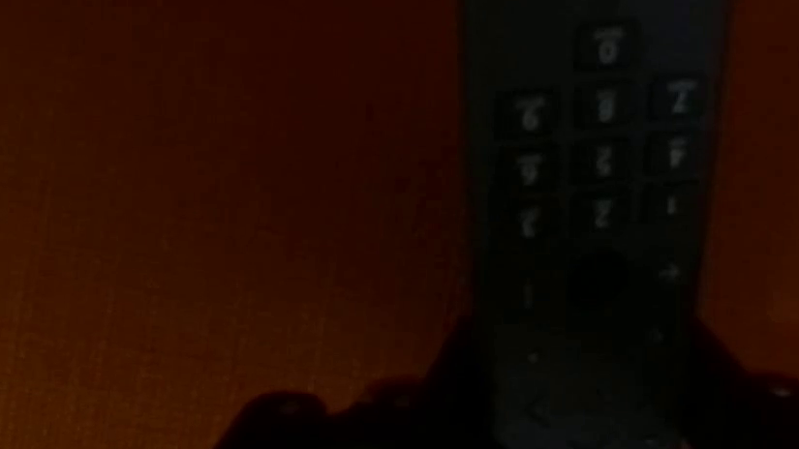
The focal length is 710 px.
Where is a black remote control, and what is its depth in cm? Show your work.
Position in the image: (601, 185)
Edges: (470, 215), (704, 215)
Size in pixels = 704 − 470 = 234 px
Physical size ≈ 4.4 cm
Distance = focal length × physical size ÷ size in pixels = 710 × 4.4 ÷ 234 = 13.4 cm
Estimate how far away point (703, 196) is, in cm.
12.9
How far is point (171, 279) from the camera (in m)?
0.185
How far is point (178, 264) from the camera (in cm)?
18.5
